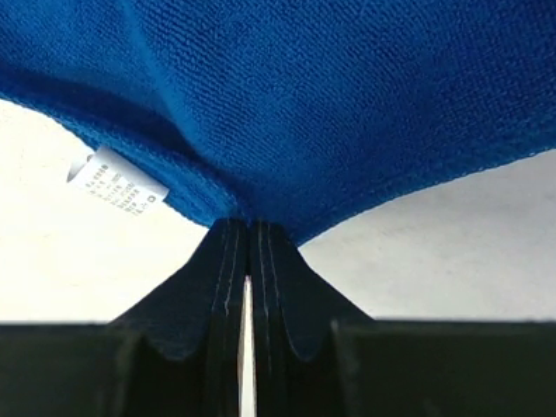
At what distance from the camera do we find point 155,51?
0.391ft

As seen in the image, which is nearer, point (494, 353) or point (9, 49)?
point (494, 353)

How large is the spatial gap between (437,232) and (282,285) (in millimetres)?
81

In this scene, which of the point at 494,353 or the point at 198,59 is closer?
the point at 494,353

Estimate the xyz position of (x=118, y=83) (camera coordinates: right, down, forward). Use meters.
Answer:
(-0.040, -0.032, 0.136)

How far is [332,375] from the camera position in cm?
4.2

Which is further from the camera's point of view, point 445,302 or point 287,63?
point 445,302

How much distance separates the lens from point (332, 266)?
187 millimetres

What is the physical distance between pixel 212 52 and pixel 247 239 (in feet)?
0.147

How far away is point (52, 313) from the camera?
0.874ft

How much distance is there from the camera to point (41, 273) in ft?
0.783

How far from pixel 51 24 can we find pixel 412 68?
8.5 centimetres

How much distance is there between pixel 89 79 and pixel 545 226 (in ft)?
0.418

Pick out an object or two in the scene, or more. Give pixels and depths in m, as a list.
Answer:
- white label [120, 188]: 0.165 m

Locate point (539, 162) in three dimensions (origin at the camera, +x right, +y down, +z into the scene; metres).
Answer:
(0.064, -0.012, 0.137)

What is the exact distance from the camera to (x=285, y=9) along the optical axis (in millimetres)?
112

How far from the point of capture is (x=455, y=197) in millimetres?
152

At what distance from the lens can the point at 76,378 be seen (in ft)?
0.103
